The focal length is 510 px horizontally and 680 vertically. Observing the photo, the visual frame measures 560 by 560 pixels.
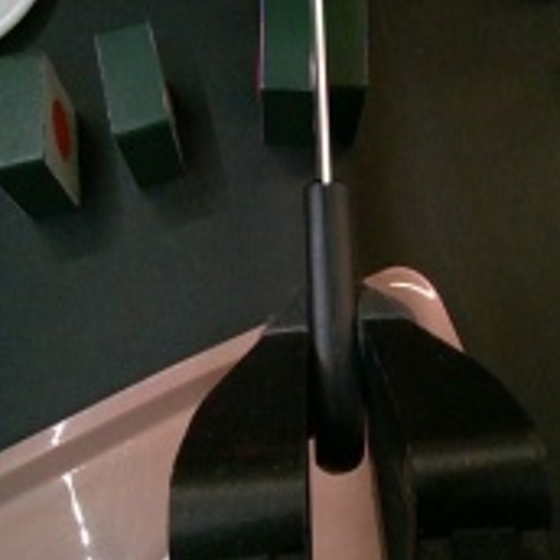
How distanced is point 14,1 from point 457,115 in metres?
0.237

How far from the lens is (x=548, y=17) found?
0.282 metres

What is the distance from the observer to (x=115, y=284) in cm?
24.5

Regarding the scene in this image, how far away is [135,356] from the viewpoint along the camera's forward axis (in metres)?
0.238

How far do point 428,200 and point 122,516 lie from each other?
17.9 cm

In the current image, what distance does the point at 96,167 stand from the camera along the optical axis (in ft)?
0.839

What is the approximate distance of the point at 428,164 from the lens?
0.262 metres

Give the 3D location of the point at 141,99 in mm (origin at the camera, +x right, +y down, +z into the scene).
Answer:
(-58, -57, 217)

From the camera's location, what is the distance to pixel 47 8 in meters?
0.274

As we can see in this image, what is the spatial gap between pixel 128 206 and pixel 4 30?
0.097 metres

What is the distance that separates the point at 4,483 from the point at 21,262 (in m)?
0.075

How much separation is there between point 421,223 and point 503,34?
0.342 feet

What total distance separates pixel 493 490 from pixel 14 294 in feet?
0.756

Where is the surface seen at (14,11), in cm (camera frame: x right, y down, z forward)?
(-13.6, -10.3, 26.4)

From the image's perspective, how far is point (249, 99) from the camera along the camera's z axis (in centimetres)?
26.3

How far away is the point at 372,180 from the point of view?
26.0 cm

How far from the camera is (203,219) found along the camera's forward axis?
25.1 centimetres

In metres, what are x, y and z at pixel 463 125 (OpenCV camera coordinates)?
(0.100, -0.063, 0.267)
